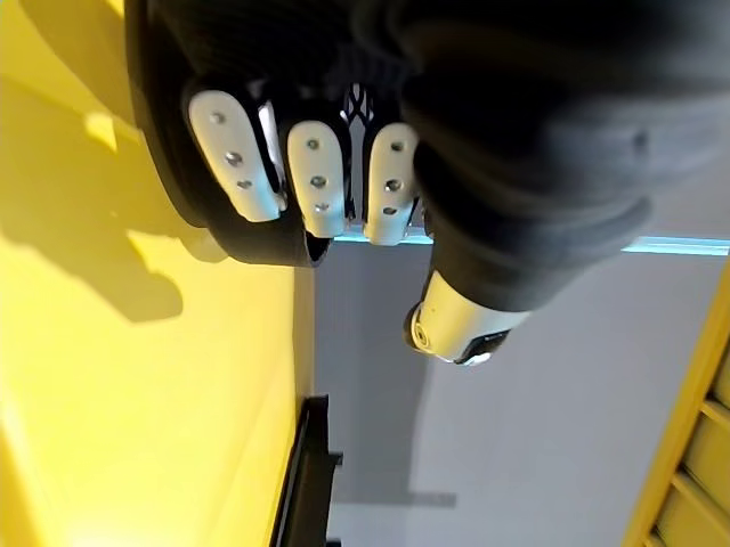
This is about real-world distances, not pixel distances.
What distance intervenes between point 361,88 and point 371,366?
691 mm

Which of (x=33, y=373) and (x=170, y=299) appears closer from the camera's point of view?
(x=33, y=373)

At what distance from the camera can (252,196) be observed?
9.8cm

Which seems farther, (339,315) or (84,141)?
(339,315)

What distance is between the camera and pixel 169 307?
0.124 metres

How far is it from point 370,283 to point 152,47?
0.571 m

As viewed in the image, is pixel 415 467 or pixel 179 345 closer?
pixel 179 345

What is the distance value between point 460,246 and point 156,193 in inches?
4.09

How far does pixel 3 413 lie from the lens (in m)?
0.071

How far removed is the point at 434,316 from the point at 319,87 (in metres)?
0.063

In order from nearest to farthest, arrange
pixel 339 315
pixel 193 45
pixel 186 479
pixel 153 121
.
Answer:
pixel 193 45 < pixel 153 121 < pixel 186 479 < pixel 339 315

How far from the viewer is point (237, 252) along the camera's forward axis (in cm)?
15.0

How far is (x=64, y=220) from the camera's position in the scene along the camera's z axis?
82 mm

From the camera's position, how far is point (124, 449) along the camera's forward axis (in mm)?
109

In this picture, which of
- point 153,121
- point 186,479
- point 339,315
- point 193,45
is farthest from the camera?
point 339,315

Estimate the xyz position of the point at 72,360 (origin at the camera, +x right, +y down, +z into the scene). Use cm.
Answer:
(-7.6, 1.9, 8.7)

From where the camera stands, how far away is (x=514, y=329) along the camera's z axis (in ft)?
2.496

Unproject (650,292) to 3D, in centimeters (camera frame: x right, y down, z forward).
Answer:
(60.5, 1.9, 75.9)

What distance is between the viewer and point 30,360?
75 mm

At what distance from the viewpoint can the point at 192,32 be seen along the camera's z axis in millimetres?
65

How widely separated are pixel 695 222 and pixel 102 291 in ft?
3.091

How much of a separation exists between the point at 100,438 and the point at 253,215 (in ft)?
0.252

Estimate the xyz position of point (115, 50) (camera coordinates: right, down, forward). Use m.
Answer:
(-0.070, -0.063, 0.093)
